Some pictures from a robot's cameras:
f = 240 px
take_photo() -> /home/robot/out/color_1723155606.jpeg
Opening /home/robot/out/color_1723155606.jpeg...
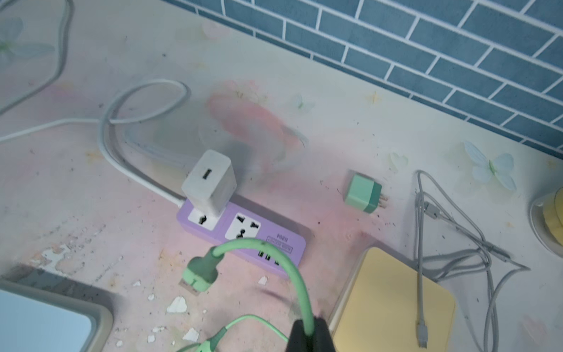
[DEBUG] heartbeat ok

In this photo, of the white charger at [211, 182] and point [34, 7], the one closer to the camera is the white charger at [211, 182].
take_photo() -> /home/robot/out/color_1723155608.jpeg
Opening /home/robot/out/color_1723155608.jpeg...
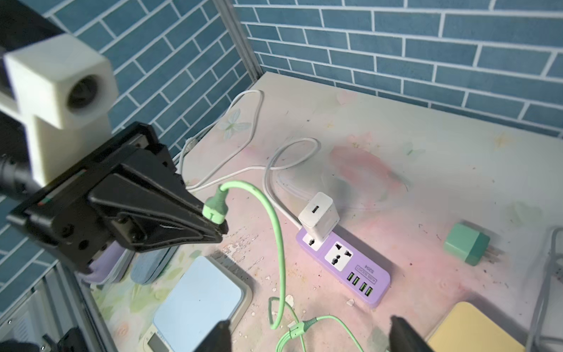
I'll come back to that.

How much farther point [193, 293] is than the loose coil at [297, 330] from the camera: 6.7 cm.
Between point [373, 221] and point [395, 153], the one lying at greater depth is point [395, 153].
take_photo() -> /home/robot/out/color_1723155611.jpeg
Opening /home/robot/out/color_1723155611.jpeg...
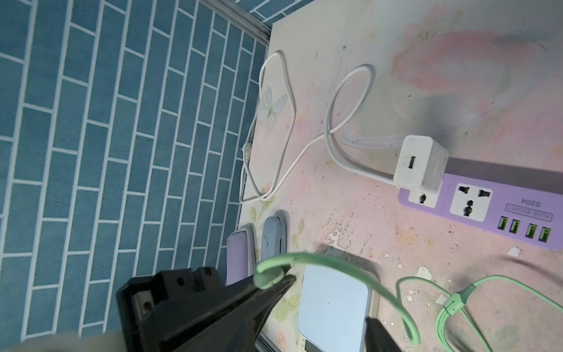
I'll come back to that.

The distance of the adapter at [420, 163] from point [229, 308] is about 22.4 cm.
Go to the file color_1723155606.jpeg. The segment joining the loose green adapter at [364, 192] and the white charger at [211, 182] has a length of 21.8 cm.
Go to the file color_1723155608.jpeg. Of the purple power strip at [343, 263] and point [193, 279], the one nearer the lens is the purple power strip at [343, 263].
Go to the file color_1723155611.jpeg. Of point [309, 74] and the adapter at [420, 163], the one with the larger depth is point [309, 74].
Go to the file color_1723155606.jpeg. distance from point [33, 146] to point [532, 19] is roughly 71.9 cm
